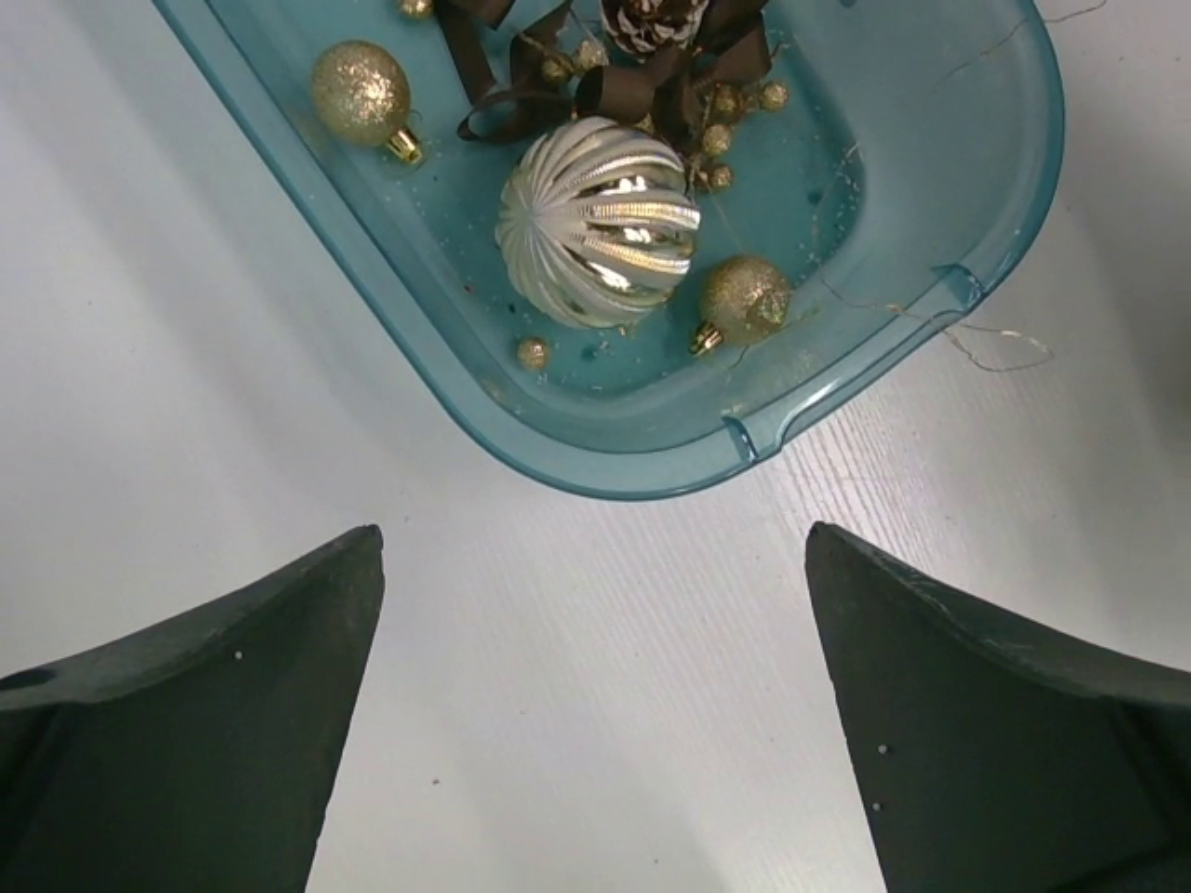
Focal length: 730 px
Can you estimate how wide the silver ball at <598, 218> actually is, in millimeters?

72 millimeters.

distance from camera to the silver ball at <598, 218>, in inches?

9.9 inches.

